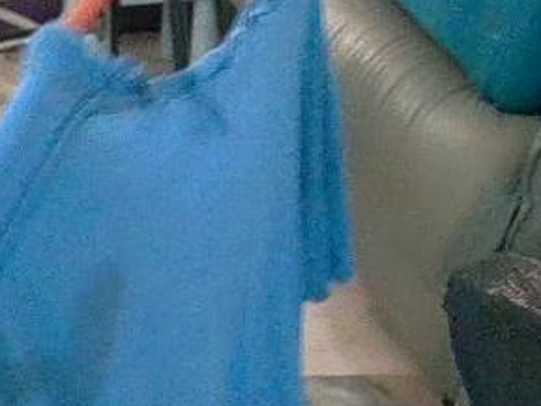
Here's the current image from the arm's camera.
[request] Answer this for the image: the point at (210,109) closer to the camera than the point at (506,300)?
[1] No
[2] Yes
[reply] [1] No
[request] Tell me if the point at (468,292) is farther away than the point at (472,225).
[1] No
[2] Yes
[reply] [1] No
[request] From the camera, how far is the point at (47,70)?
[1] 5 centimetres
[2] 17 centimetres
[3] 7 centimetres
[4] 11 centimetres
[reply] [2] 17 centimetres
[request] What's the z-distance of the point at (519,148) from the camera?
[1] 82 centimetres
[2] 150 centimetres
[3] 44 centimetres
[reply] [1] 82 centimetres
